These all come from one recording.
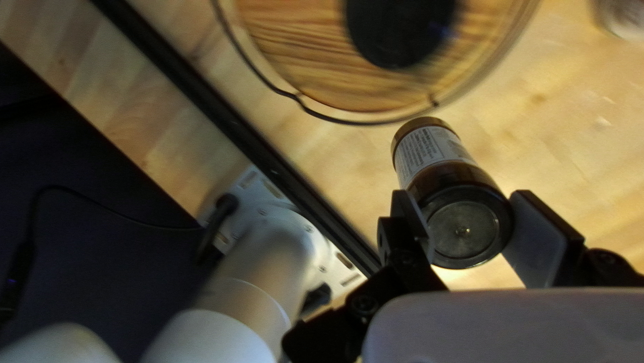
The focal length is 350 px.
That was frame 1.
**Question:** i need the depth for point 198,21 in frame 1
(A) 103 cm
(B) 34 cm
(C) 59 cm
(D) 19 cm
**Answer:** B

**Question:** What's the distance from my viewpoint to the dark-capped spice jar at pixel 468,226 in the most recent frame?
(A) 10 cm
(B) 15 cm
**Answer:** B

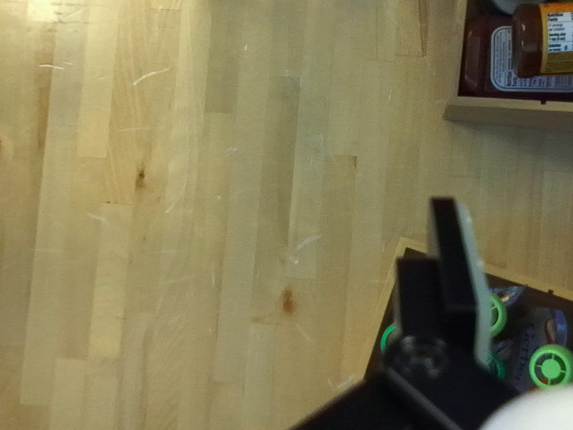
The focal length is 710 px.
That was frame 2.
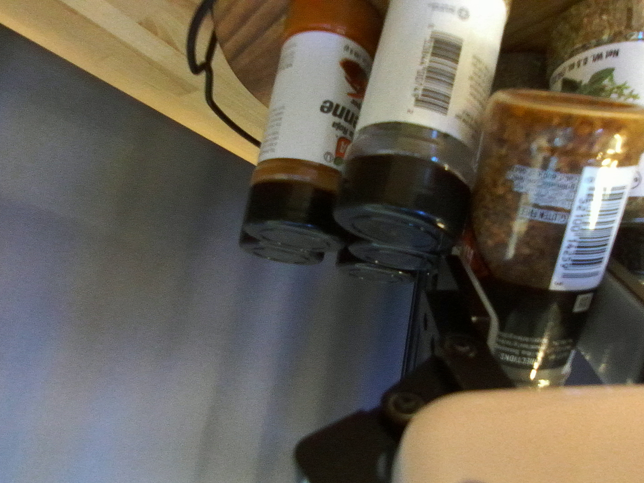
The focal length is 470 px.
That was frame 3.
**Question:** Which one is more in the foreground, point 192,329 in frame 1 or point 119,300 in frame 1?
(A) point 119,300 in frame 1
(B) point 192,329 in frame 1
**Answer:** B

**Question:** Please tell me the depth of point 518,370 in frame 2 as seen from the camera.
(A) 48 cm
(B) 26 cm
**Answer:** A

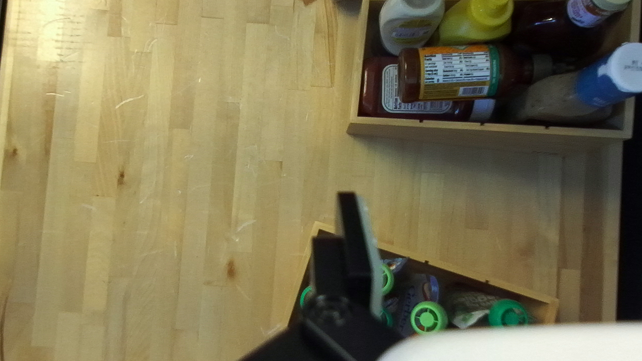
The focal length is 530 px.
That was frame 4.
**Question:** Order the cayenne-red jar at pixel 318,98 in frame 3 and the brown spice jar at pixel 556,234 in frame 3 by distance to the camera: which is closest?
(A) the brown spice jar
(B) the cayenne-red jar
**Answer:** A

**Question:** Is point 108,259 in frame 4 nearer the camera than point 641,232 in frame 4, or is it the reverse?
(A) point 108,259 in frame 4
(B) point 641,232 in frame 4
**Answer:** A

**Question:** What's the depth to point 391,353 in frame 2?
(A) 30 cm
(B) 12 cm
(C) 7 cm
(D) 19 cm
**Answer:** B

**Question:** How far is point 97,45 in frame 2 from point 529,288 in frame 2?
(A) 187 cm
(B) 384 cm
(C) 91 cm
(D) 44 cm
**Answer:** D

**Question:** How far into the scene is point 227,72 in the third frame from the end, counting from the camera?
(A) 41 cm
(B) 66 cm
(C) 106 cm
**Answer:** B

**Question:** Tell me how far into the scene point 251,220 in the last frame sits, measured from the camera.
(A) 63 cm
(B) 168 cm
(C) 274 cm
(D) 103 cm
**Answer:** A

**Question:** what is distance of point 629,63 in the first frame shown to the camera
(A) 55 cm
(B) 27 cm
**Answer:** B

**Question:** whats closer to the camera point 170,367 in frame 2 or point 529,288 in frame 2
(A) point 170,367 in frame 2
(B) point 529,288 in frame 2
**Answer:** B

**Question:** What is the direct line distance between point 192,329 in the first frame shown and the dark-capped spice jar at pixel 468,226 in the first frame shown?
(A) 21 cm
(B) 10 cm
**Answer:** A

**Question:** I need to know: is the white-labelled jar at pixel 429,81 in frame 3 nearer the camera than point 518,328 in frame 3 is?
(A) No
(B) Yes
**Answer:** A

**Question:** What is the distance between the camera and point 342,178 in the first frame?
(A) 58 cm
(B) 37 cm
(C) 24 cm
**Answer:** B

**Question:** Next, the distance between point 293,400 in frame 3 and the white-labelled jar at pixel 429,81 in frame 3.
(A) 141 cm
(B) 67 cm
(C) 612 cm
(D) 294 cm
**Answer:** B

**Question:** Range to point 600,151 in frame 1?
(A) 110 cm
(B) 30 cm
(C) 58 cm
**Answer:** B

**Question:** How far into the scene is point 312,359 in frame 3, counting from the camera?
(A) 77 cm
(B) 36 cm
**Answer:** A

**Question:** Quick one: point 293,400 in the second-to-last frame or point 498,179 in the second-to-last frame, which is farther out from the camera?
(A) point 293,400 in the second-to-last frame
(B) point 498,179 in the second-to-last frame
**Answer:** A

